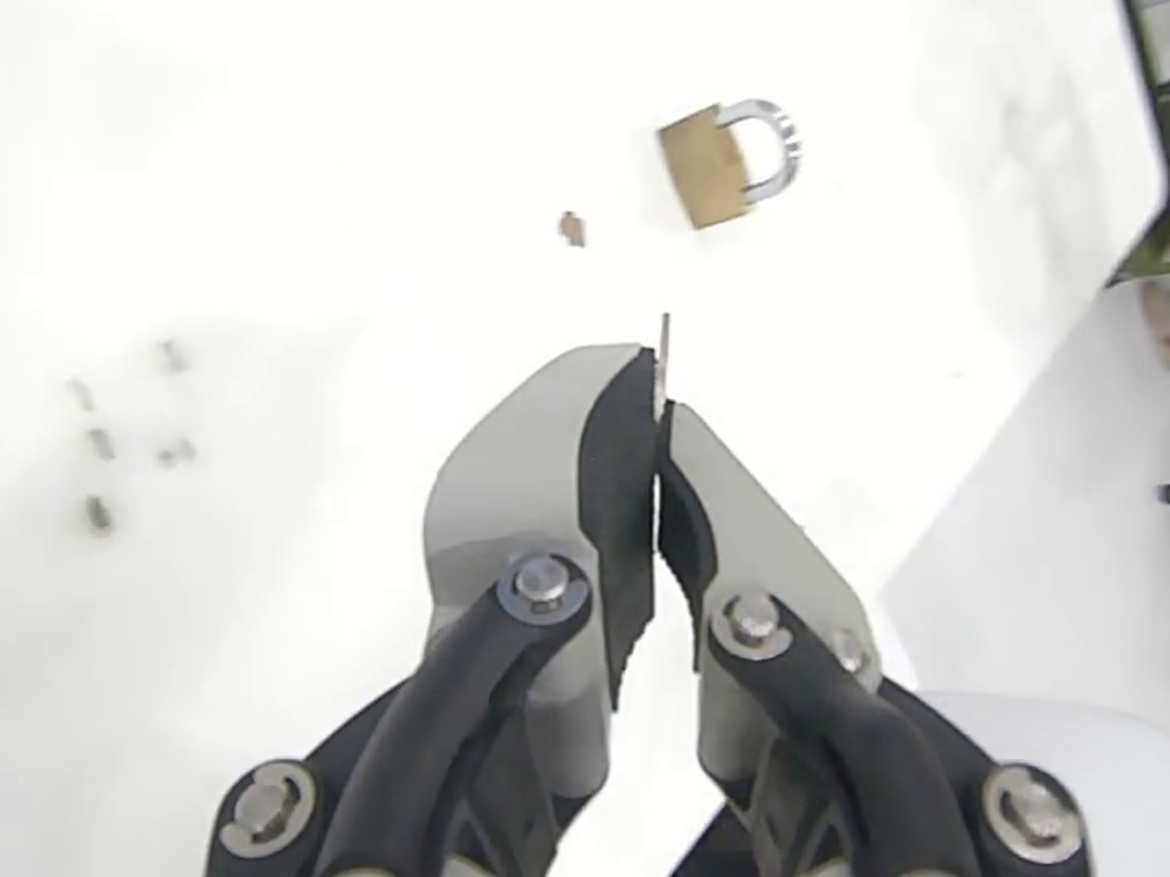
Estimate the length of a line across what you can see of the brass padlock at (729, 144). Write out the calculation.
Physical size ≈ 4.1 cm
Edge pixels: (713, 105), (754, 203)
Size in the image = √((754 − 713)² + (203 − 105)²) = 106 px
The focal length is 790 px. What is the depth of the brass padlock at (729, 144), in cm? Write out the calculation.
Depth = focal length × physical size / size in the image = 790 × 4.1 / 106 = 30.6 cm
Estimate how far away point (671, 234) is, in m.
0.329
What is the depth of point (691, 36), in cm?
33.8
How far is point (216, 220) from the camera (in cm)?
22.1
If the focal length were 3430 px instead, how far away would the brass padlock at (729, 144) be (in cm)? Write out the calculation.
Depth = focal length × physical size / size in the image = 3430 × 4.1 / 106 = 132.7 cm
